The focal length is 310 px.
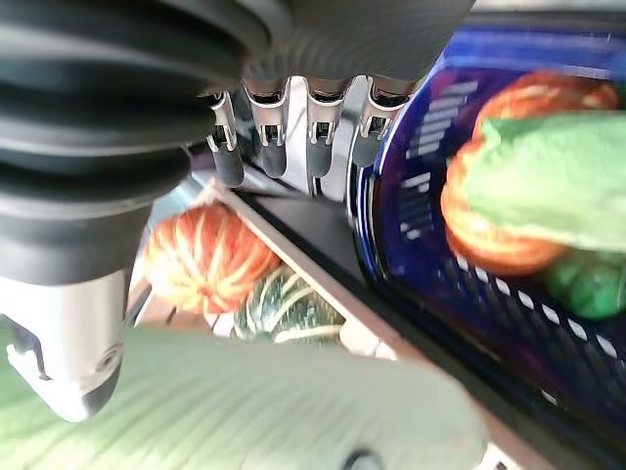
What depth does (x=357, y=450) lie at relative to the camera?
92 millimetres

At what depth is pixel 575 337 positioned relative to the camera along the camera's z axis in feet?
1.170

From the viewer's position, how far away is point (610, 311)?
1.077ft

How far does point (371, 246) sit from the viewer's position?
1.380ft

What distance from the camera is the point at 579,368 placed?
340 millimetres

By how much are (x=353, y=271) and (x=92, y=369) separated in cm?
39.6

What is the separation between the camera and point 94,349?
0.234ft

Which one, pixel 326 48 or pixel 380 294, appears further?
pixel 380 294

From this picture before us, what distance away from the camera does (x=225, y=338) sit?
4.55 inches

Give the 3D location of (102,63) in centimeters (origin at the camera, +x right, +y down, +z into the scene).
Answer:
(-2.5, -2.4, 4.0)

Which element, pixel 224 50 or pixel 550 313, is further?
pixel 550 313

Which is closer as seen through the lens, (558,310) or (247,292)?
(558,310)

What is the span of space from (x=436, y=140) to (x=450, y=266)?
7.15 inches

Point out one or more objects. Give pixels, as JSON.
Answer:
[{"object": "green squash", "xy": [284, 307]}, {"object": "orange pumpkin", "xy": [205, 259]}]

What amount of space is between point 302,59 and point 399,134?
322mm

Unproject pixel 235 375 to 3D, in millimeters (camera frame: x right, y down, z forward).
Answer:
(-20, 41, 100)

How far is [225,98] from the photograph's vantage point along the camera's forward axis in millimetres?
105

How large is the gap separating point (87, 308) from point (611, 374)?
48.1cm
